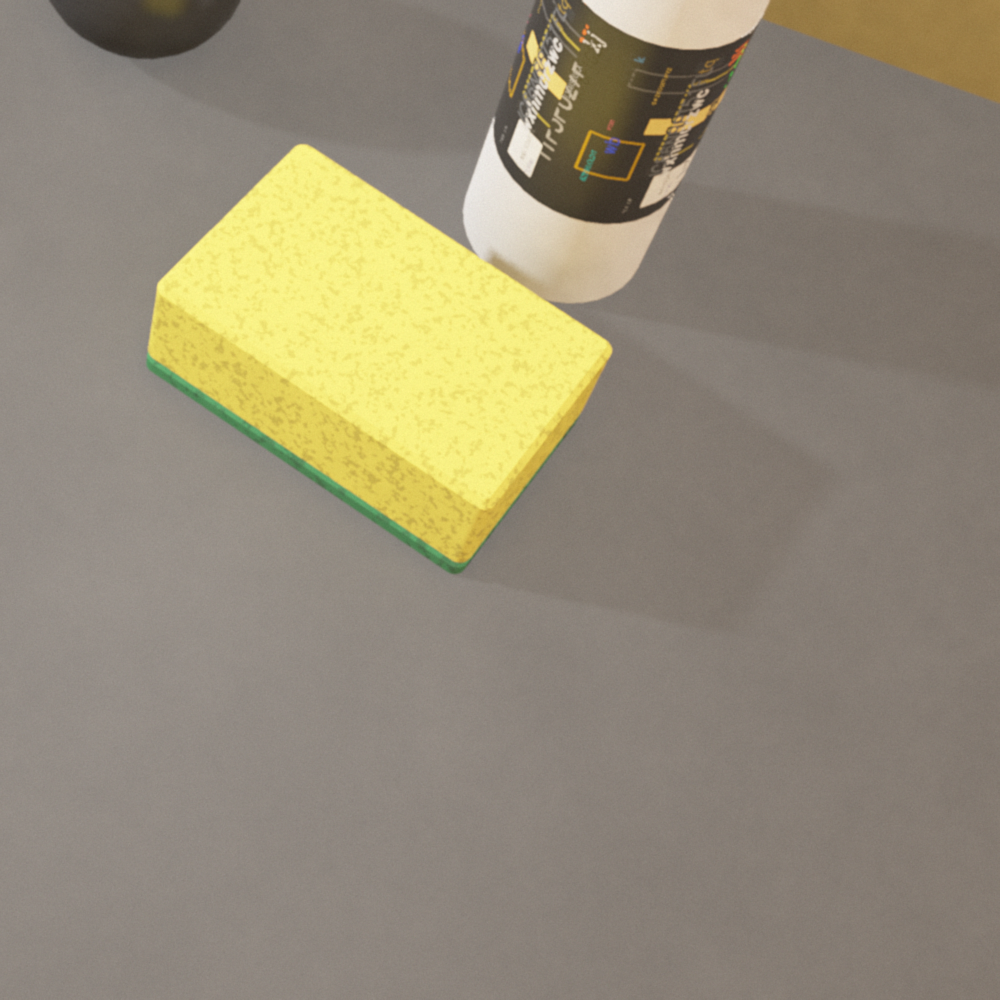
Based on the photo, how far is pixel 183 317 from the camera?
20.86 inches

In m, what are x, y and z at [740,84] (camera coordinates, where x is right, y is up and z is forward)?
(0.084, 0.146, 0.679)

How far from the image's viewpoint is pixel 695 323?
2.028ft

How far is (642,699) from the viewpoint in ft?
1.784

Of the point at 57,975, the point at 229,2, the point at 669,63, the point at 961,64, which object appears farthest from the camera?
the point at 961,64

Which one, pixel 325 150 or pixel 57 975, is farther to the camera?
pixel 325 150

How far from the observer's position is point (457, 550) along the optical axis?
53.8cm

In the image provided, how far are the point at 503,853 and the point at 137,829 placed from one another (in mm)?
95

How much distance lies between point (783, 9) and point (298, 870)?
1.210 ft

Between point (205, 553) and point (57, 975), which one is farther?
point (205, 553)

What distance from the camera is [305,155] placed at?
1.846 ft

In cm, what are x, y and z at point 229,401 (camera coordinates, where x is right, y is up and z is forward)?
(-7.7, 2.8, 54.7)

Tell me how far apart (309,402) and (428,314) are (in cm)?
4.5

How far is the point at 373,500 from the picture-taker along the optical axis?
543mm

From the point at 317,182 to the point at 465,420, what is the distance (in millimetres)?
88

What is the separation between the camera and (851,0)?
2.241 ft

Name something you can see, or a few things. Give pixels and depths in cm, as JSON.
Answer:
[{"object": "sponge", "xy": [374, 355], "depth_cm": 53.2}]

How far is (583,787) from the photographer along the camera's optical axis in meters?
0.525
